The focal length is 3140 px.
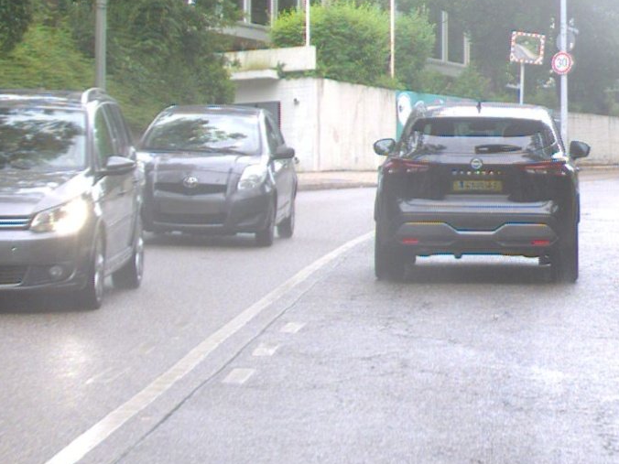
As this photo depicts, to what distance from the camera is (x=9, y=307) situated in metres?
22.7

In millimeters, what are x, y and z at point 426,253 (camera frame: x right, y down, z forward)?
(1017, 187, 27292)

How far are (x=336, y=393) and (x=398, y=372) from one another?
46.5 inches

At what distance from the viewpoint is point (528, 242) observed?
2707cm

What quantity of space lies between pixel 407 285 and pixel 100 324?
5.61 metres

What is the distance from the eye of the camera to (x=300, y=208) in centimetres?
3428

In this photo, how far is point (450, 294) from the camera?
24.8 metres

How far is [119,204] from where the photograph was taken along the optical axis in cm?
2371

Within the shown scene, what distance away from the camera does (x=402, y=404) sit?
1580cm

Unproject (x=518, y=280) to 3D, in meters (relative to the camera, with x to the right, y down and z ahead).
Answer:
(1.78, 0.41, 26.77)

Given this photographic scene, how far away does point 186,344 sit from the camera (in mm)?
19181

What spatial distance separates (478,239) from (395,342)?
7.40 meters

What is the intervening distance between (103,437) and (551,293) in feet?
36.8

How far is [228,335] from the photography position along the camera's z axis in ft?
65.6

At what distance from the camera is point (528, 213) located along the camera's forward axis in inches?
1057

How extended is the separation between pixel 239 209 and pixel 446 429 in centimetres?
1963

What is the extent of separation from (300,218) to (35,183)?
1092 centimetres

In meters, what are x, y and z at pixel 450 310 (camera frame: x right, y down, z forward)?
(1.02, 0.56, 22.51)
